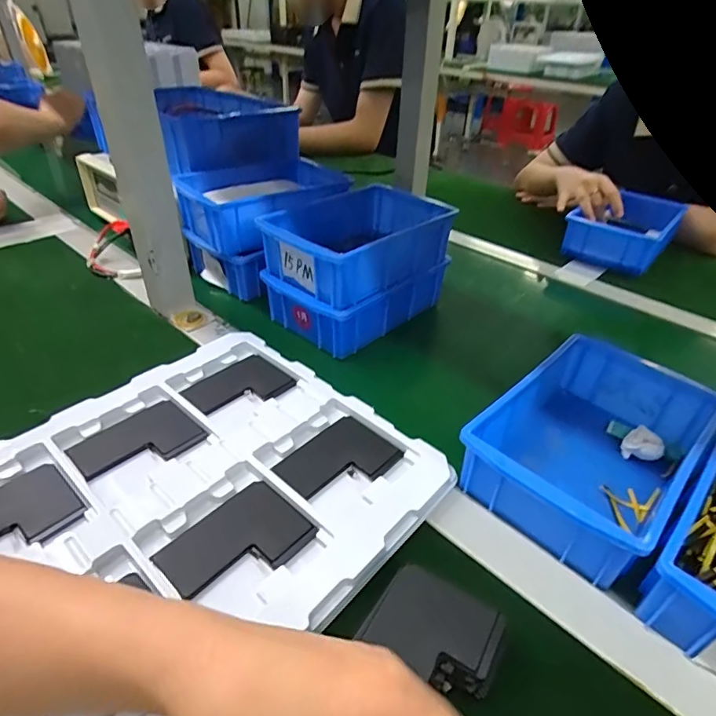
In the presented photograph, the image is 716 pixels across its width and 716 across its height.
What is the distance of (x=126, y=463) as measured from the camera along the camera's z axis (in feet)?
1.24

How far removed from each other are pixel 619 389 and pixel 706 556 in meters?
0.16

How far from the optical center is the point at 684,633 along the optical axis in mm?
284

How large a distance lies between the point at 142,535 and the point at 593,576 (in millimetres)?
304

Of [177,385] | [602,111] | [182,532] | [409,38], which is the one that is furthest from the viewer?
[602,111]

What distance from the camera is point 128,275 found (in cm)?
64.1

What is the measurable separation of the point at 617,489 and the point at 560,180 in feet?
2.01

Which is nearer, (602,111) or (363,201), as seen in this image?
(363,201)

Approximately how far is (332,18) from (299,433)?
3.887 ft

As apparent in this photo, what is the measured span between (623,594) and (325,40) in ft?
4.49

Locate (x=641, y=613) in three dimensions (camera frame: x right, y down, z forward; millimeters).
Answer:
(180, 162, 302)

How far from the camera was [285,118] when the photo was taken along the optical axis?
67.5 centimetres

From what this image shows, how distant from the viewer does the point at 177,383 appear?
17.90 inches

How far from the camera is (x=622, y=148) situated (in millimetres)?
917

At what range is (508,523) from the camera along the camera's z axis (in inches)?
14.30

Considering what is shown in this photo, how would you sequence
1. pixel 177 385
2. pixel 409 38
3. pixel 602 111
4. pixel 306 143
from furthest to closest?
pixel 306 143
pixel 602 111
pixel 409 38
pixel 177 385

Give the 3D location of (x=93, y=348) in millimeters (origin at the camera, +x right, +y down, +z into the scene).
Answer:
(-330, -11, 593)

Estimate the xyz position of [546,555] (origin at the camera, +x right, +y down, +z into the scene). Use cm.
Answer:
(13.5, 14.2, 34.1)

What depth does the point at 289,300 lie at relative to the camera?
1.735ft

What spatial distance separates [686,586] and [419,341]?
42.1 centimetres

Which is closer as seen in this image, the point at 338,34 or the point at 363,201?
the point at 363,201

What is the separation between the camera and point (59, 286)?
0.61m

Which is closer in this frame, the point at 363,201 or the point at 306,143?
the point at 363,201
